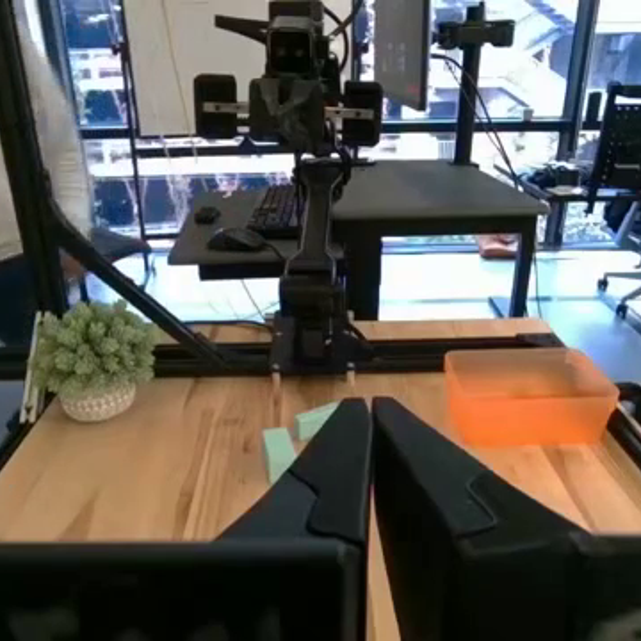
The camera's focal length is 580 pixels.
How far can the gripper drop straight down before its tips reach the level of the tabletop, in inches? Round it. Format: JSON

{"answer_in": 15}

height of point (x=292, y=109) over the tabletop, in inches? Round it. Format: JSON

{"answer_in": 15}

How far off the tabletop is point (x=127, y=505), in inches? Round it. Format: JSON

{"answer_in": 0}

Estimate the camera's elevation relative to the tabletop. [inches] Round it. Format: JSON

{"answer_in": 17}

